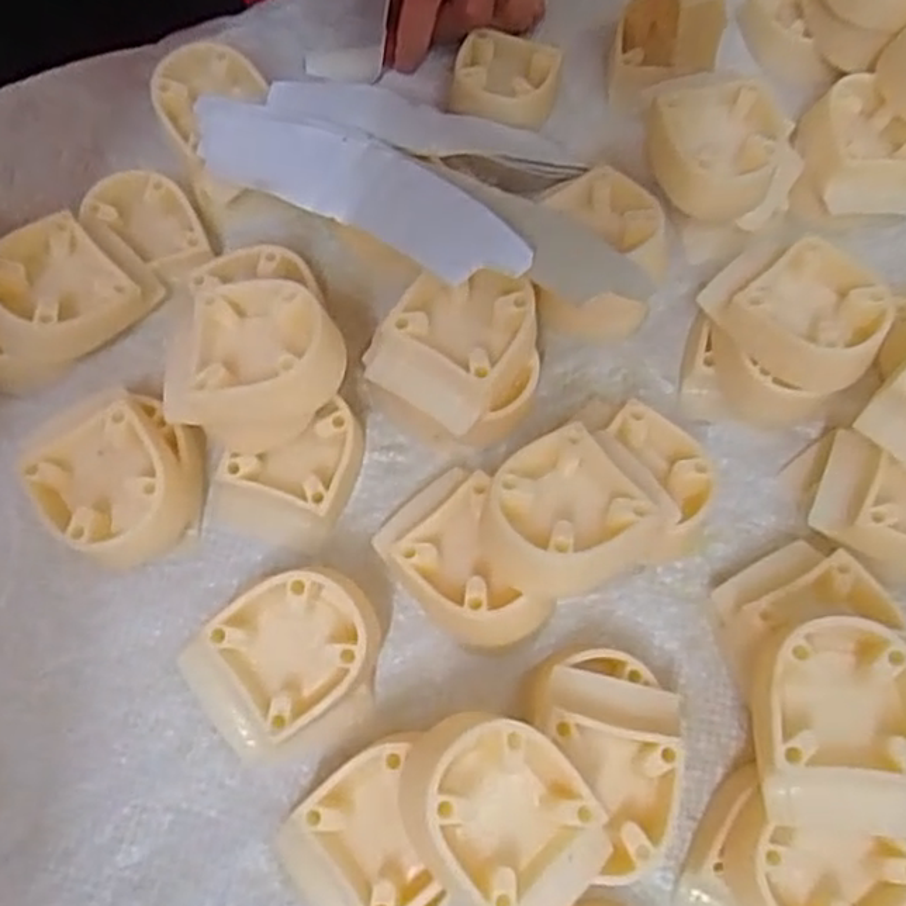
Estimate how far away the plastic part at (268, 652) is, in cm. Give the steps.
Endpoints: (210, 719), (371, 605)
Real span ≈ 6.7 cm
Span in pixels = √((371 - 210)² + (719 - 605)²) = 197 px
Focal length ≈ 880 px
Depth = focal length · real span / span in pixels = 880 · 6.7 / 197 = 29.9 cm
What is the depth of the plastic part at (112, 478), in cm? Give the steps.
Endpoints: (21, 476), (204, 476)
Real span ≈ 6.7 cm
Span in pixels = 204 - 21 = 183 px
Depth = focal length · real span / span in pixels = 880 · 6.7 / 183 = 32.2 cm
